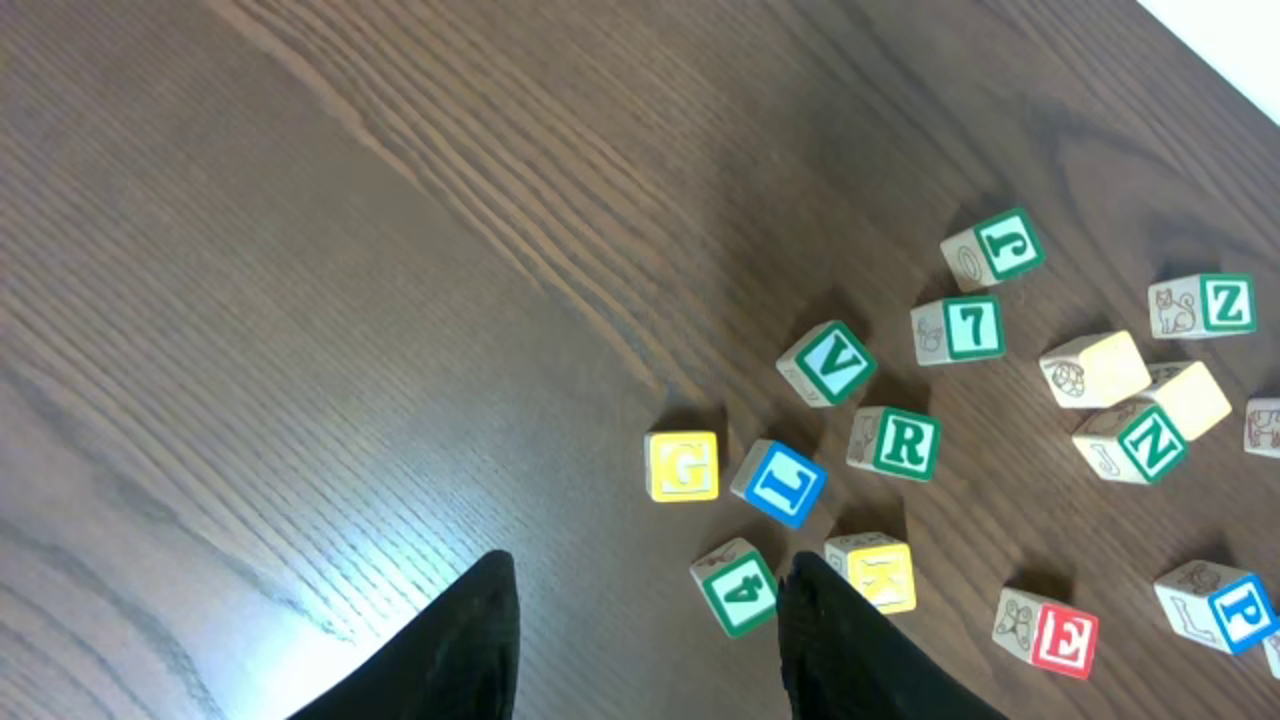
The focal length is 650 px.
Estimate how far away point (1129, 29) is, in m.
0.365
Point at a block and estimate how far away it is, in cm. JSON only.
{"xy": [1095, 369], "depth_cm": 31.4}
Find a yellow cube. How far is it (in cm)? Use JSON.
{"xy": [683, 463], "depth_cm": 29.1}
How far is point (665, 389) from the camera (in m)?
0.323
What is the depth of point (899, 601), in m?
0.295
